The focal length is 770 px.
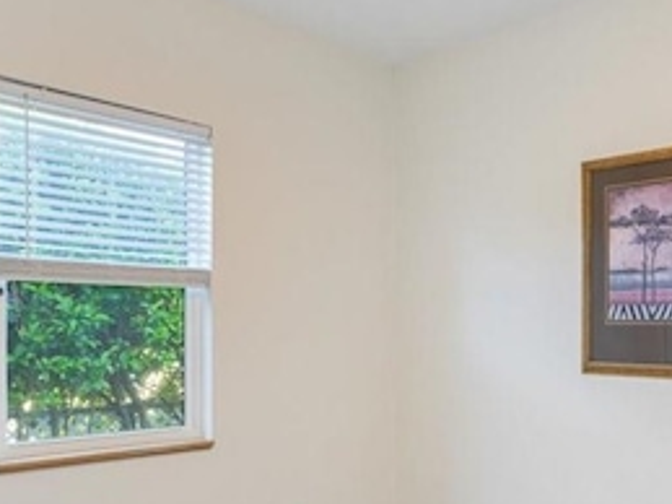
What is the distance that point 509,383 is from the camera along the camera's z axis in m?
3.38

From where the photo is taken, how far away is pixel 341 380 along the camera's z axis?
3766 millimetres

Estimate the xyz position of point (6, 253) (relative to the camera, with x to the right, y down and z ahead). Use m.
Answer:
(-1.08, 0.03, 2.87)

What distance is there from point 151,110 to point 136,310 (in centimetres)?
77

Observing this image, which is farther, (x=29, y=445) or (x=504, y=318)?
(x=504, y=318)

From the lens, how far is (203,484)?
323 cm

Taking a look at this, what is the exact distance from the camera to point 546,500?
3.17 m

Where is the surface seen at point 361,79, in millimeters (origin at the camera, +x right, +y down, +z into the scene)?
(157, -838, 3985)

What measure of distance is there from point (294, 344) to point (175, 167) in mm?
917

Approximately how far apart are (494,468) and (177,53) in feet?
7.26

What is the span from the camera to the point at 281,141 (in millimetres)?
3631

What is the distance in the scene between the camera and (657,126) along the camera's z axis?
2.91m

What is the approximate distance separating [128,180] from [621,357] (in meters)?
2.04

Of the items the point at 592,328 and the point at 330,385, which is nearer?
the point at 592,328

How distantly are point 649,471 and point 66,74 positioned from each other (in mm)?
2612

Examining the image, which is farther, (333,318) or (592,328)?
(333,318)

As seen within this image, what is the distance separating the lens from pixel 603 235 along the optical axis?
303cm

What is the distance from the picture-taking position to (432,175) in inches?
152

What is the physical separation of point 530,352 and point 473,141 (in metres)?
1.04

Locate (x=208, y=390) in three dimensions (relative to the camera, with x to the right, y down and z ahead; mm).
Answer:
(-509, 590, 3290)

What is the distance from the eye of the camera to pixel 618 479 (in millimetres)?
2893
